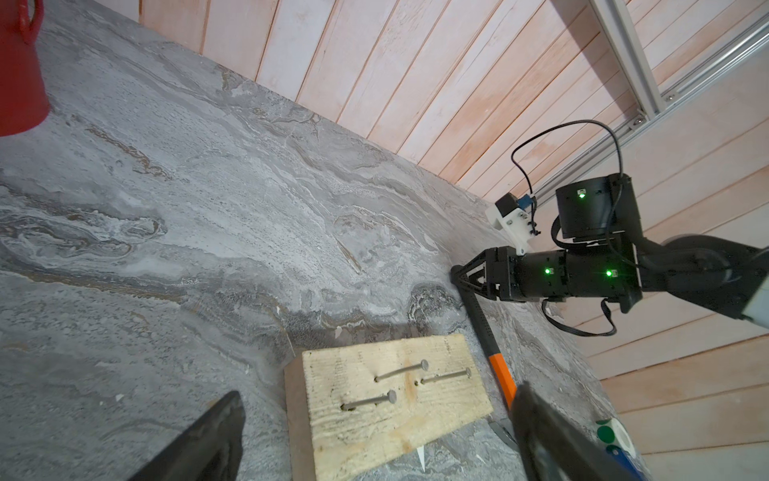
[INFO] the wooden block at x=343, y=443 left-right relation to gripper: left
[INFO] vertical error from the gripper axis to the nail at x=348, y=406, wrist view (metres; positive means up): -0.094
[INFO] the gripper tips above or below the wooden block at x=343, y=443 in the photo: above
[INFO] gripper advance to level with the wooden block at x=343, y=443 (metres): 0.042
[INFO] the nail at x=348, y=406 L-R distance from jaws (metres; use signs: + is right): -0.021
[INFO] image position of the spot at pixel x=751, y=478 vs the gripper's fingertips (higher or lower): lower
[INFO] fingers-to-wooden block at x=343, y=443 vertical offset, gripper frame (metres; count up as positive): -0.101
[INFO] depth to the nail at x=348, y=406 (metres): 0.192
